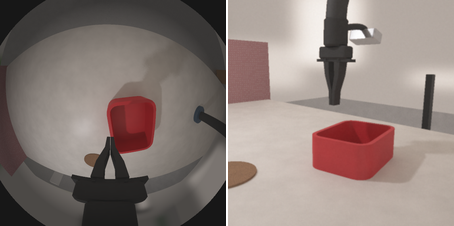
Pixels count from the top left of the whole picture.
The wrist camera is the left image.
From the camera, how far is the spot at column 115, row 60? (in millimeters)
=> approximately 198 millimeters
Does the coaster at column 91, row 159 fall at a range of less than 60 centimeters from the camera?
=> yes
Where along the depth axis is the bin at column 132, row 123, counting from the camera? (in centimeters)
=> approximately 25.6 centimeters
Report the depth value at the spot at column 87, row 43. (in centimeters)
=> approximately 17.7 centimeters
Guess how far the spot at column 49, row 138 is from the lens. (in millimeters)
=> approximately 282 millimeters
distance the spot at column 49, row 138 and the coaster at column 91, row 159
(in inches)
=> approximately 8.6 inches
